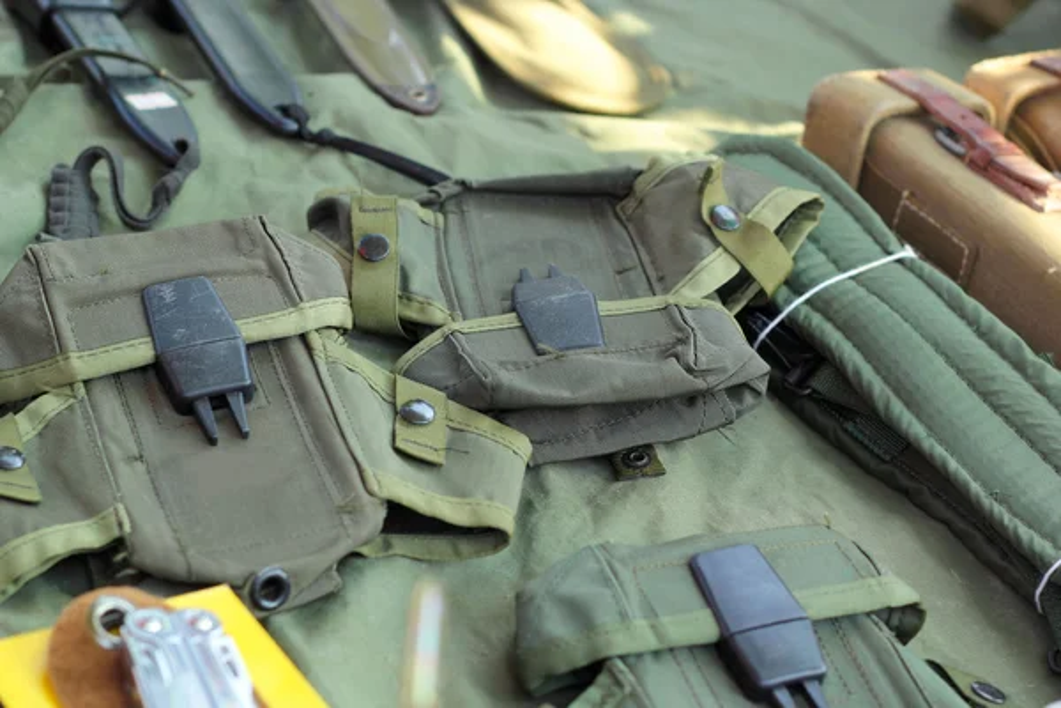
<question>The white cord tie near <832, 282> — how wide is it in reality? Answer in a sentence.</question>
<answer>I'd say 0.3cm.</answer>
<question>Do you know how wide the khaki webbing loop near <379, 271> is? Tell me briefly.</question>
<answer>Approximately 2.0cm.</answer>
<question>Please estimate how far the khaki ammo pouch near <579, 294> lies from the white cord tie near <832, 282>. Answer in a sentence.</question>
<answer>The distance is about 12.8cm.</answer>
<question>Which spans more at its longest, the black buckle clip near <198, 353> or the pouch lid near <676, 604>? Answer in a sentence.</question>
<answer>It's the pouch lid.</answer>
<question>Ignore everything else; how wide is the black buckle clip near <198, 353>? Tell me briefly.</question>
<answer>Roughly 3.4cm.</answer>
<question>Tell me the distance from the camera to the khaki webbing loop near <379, 271>. Answer in a sentence.</question>
<answer>Its depth is about 76.8cm.</answer>
